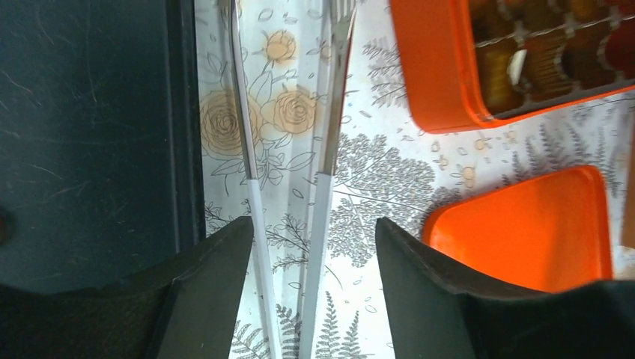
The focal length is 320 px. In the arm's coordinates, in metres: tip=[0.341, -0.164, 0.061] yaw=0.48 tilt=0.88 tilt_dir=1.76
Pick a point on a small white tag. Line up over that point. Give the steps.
Small white tag: pixel (517, 61)
Going straight down, the gripper lands at: (286, 208)
Offset right in the picture: about 0.141 m
Offset up in the picture: about 0.096 m
Picture right, in the arm's axes = (cos(yaw), sin(yaw)) = (cos(0.48), sin(0.48)) = (0.887, 0.462)
Picture up, in the arm's axes = (-sin(yaw), cos(yaw)) = (-0.462, 0.887)
Move = offset right * picture right + offset up * picture up = 0.141 * (0.887, 0.462) + 0.096 * (-0.462, 0.887) = (0.081, 0.150) m
Goal = tip + move = (0.341, -0.164) + (0.081, 0.150) = (0.422, -0.014) m
Length of the move = sqrt(0.081^2 + 0.150^2) = 0.170 m
Lined up before the move (within 0.02 m)? 0.170 >= 0.02, so no
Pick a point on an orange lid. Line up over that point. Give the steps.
Orange lid: pixel (526, 232)
Going straight down, the gripper lands at: (286, 208)
Offset right in the picture: about 0.201 m
Offset up in the picture: about -0.026 m
Picture right, in the arm's axes = (cos(yaw), sin(yaw)) = (cos(0.48), sin(0.48)) = (0.887, 0.462)
Picture up, in the arm's axes = (-sin(yaw), cos(yaw)) = (-0.462, 0.887)
Move = offset right * picture right + offset up * picture up = 0.201 * (0.887, 0.462) + (-0.026) * (-0.462, 0.887) = (0.190, 0.070) m
Goal = tip + move = (0.341, -0.164) + (0.190, 0.070) = (0.531, -0.094) m
Length of the move = sqrt(0.190^2 + 0.070^2) = 0.202 m
Lined up before the move (within 0.02 m)? 0.202 >= 0.02, so no
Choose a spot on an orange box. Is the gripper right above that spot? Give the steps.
Orange box: pixel (433, 22)
Going straight down, the gripper lands at: (286, 208)
Offset right in the picture: about 0.075 m
Offset up in the picture: about 0.110 m
Picture right, in the arm's axes = (cos(yaw), sin(yaw)) = (cos(0.48), sin(0.48)) = (0.887, 0.462)
Picture up, in the arm's axes = (-sin(yaw), cos(yaw)) = (-0.462, 0.887)
Move = offset right * picture right + offset up * picture up = 0.075 * (0.887, 0.462) + 0.110 * (-0.462, 0.887) = (0.016, 0.132) m
Goal = tip + move = (0.341, -0.164) + (0.016, 0.132) = (0.357, -0.032) m
Length of the move = sqrt(0.016^2 + 0.132^2) = 0.133 m
Lined up (within 0.02 m)? 0.133 >= 0.02, so no
